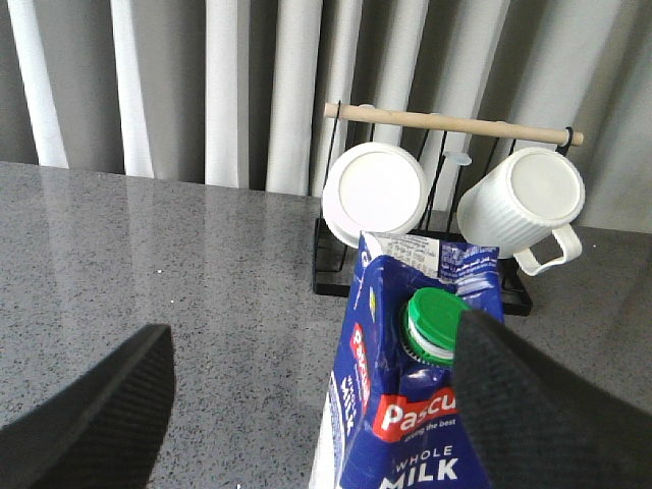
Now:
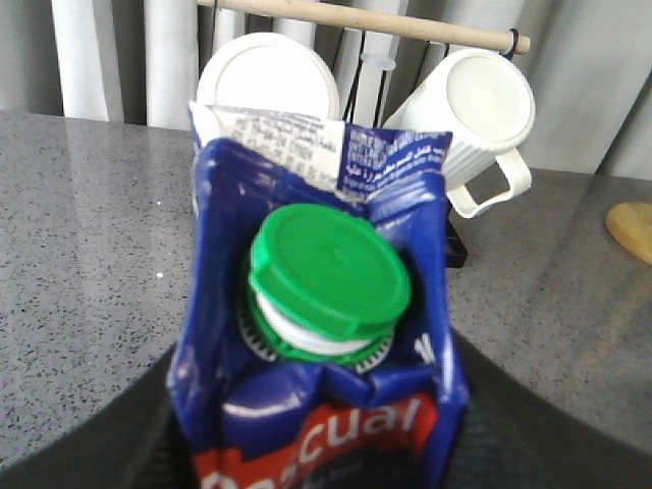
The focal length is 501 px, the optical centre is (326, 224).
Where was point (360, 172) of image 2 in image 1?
[448, 267]
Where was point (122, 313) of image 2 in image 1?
[265, 337]
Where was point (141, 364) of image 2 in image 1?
[281, 374]
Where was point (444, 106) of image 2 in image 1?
[509, 192]
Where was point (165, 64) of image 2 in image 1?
[285, 145]
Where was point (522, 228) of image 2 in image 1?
[584, 284]
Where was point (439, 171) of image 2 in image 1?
[495, 270]
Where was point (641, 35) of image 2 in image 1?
out of view
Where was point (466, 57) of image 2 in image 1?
[527, 154]
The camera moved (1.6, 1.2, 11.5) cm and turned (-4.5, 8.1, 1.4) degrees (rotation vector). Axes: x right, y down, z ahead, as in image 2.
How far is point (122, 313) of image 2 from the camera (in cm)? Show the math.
In image 1: (265, 337)
Lens distortion: small
Without the rotation = (265, 337) rotated by (4.5, -8.1, -1.4) degrees = (195, 301)
Disparity in x = 195 - 122 = 73 px
Pixels from centre = 195 - 326 = -131 px
Depth = (focal length · move right - pixels from centre · move ahead) / disparity = (501 · 1.6 - (-131) · 11.5) / 73 = (801.6 - (-1506.5)) / 73 = 2308.1 / 73 = 31.6 cm
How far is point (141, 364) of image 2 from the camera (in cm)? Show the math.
In image 1: (281, 374)
Lens distortion: small
Without the rotation = (281, 374) rotated by (4.5, -8.1, -1.4) degrees = (213, 337)
Disparity in x = 213 - 141 = 72 px
Pixels from centre = 213 - 326 = -113 px
Depth = (focal length · move right - pixels from centre · move ahead) / disparity = (501 · 1.6 - (-113) · 11.5) / 72 = (801.6 - (-1299.5)) / 72 = 2101.1 / 72 = 29.2 cm
